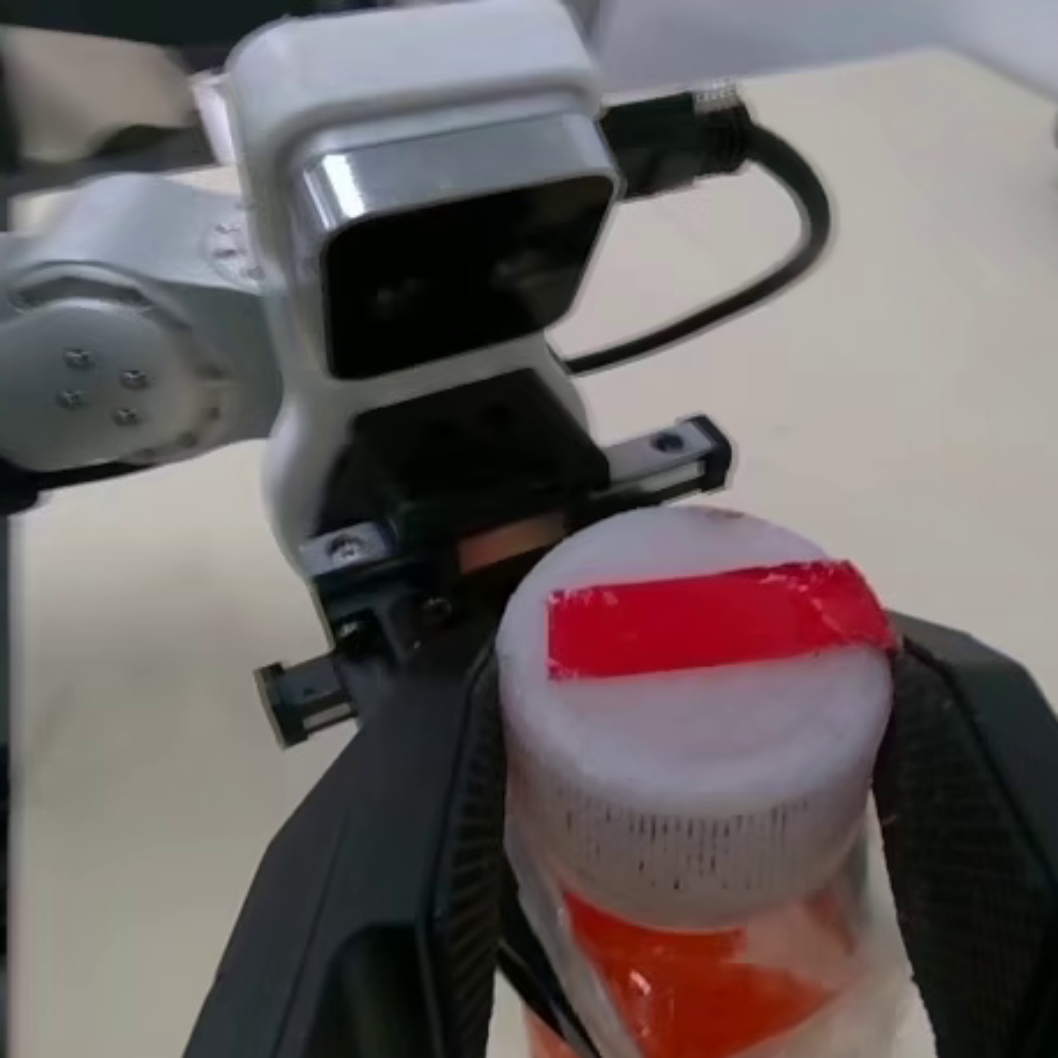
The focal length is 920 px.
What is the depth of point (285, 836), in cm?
6.7
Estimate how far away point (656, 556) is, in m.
0.093
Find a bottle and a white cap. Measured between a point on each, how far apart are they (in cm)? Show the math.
Bottle: pixel (695, 660), depth ~ 8.4 cm
White cap: pixel (688, 799), depth ~ 7.6 cm
Offset in the image plane ~ 1.1 cm
Depth offset = 8.4 - 7.6 = 0.8 cm
Distance = sqrt(offset in the image plane**2 + depth offset**2) = sqrt(1.1**2 + 0.8**2) = 1.4 cm
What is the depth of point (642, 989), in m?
0.097
